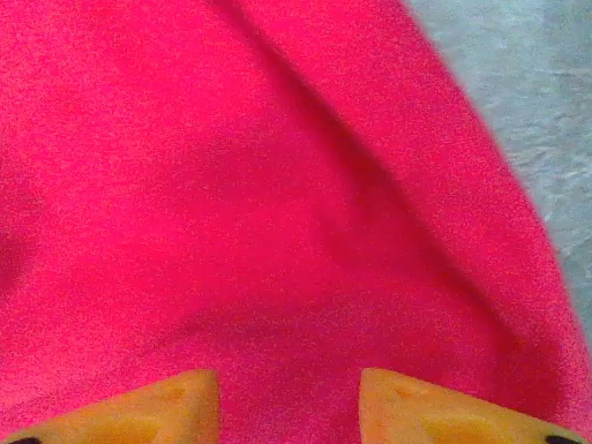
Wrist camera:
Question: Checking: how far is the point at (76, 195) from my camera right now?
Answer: 3.7 in

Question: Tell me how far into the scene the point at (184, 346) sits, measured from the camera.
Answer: 4.0 in

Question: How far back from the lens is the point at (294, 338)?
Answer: 3.9 in

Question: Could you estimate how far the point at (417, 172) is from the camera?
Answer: 3.3 in

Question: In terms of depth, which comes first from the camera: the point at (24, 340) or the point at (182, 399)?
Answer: the point at (182, 399)

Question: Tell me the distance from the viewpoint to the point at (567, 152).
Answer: 3.4 in

